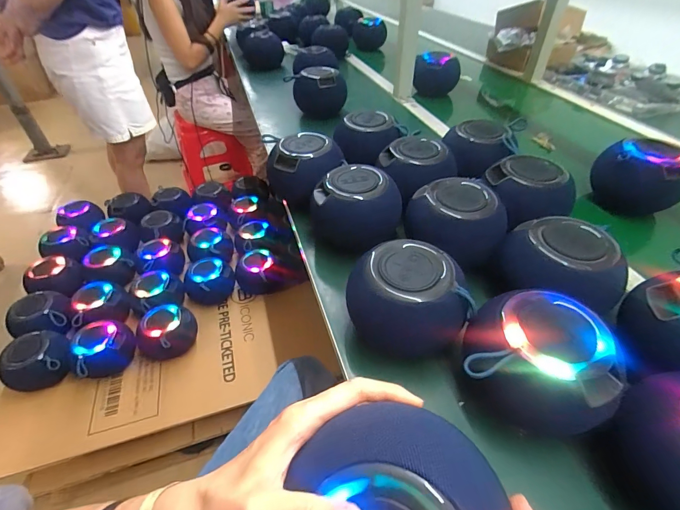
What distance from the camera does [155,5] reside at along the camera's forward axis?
4.243 feet

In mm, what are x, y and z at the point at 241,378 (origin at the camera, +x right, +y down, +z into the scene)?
(-228, 286, 814)

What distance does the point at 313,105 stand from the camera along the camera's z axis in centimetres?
93.0

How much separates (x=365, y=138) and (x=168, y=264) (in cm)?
69.5

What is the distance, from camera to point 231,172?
2.175 meters

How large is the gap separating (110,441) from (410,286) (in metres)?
0.752

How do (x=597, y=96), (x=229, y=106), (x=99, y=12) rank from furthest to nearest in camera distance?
(x=229, y=106) > (x=99, y=12) > (x=597, y=96)

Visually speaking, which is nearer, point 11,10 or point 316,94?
point 316,94

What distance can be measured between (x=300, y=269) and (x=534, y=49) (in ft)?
3.192

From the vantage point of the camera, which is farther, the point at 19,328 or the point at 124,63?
the point at 124,63

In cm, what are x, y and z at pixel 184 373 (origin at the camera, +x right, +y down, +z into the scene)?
(-36.7, 27.9, 82.9)

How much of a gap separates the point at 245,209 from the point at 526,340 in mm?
992

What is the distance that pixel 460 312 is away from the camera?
366 mm

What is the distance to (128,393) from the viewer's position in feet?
2.601

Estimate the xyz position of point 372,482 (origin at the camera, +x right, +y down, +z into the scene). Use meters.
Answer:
(0.017, 0.116, 0.180)

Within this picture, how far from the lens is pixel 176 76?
1.521m

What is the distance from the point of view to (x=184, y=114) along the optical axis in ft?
5.188

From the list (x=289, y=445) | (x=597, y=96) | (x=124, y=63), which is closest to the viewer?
(x=289, y=445)

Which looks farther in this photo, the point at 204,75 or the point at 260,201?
the point at 204,75

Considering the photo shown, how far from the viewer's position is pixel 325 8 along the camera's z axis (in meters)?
1.900

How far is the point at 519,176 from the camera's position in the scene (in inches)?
19.71

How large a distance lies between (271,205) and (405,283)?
3.151ft

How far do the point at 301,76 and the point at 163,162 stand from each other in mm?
1625
